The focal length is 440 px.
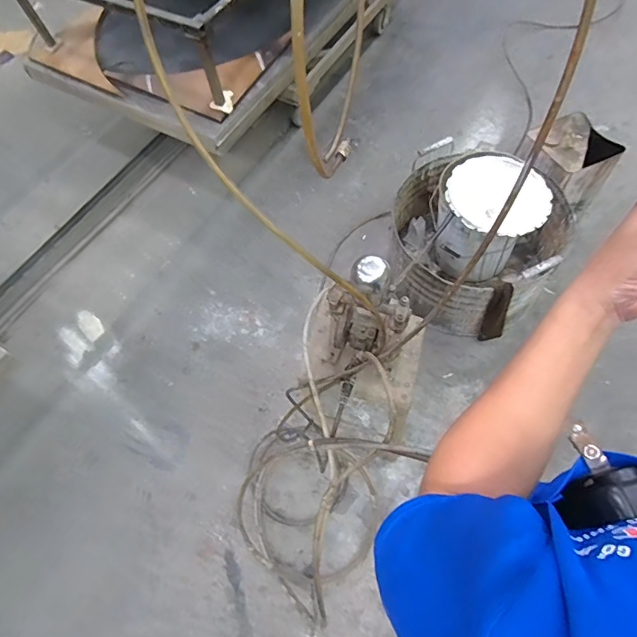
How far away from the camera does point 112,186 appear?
6.603 ft

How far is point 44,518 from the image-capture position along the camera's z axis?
1403 millimetres

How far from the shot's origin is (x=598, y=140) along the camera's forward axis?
142.9 cm

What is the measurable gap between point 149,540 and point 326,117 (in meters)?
1.822

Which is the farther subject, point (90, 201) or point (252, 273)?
point (90, 201)

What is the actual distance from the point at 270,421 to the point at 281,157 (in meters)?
1.090

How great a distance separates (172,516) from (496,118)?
6.992 feet

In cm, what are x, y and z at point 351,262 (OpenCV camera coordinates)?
(13.3, -22.5, 177.5)

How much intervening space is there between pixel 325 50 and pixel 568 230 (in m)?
1.298

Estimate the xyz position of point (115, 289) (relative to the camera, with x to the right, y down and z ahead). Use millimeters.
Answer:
(-815, -118, 1773)

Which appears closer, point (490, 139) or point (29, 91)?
point (490, 139)

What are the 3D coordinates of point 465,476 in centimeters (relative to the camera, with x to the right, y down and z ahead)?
(12.3, 13.2, 36.9)

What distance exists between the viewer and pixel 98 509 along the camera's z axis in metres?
1.408

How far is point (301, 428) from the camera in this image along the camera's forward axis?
1445 millimetres

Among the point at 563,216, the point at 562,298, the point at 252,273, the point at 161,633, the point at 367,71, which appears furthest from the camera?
the point at 367,71

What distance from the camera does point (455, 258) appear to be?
157.0 cm

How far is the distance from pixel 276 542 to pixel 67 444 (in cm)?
78.6

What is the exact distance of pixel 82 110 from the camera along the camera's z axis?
7.100 ft

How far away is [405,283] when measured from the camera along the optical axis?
4.880ft

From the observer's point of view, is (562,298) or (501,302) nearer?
(562,298)

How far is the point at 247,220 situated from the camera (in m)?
1.778

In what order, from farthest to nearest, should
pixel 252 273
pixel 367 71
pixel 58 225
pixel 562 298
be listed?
1. pixel 367 71
2. pixel 58 225
3. pixel 252 273
4. pixel 562 298

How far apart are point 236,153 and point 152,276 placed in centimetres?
59.5
